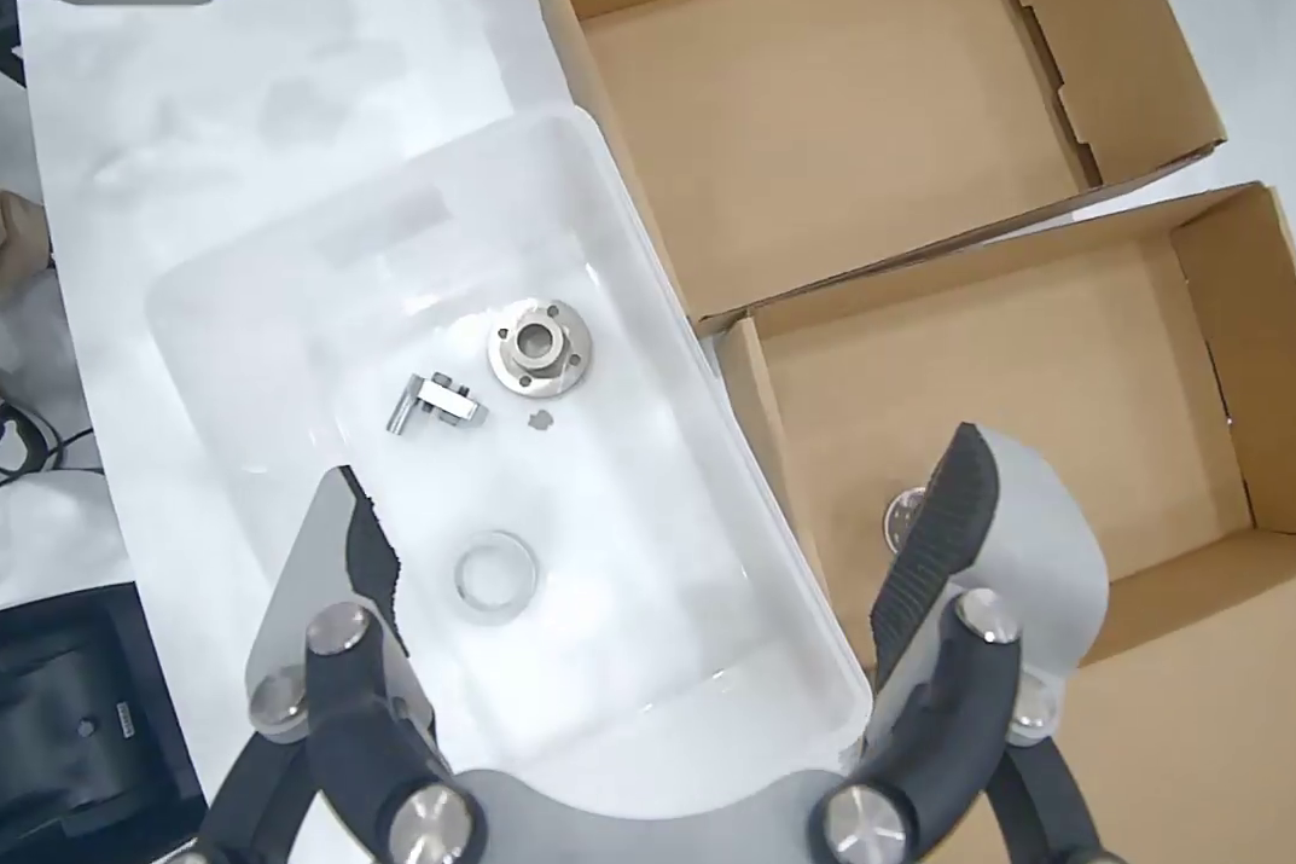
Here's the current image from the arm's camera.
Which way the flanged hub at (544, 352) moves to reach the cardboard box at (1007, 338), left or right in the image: right.
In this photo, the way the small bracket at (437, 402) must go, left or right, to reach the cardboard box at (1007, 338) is right.
